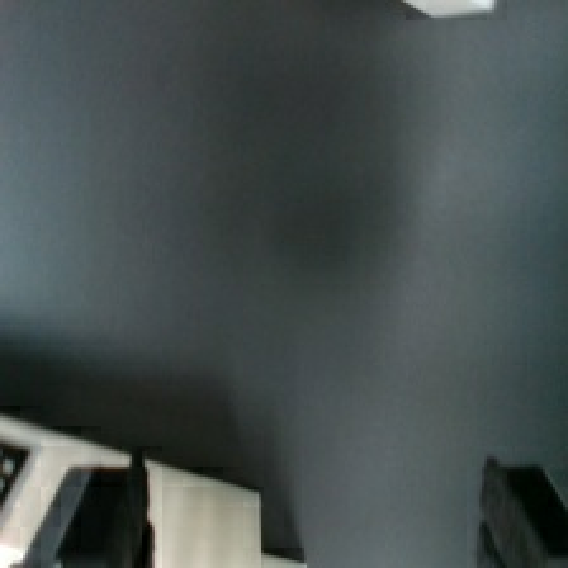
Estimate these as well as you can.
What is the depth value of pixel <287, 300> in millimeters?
128

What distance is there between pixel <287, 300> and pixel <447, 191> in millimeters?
54

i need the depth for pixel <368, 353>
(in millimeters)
134

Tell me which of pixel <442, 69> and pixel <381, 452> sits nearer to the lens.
pixel <442, 69>

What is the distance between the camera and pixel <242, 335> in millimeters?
129

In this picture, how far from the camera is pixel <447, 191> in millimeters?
126

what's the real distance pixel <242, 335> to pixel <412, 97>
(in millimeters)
67

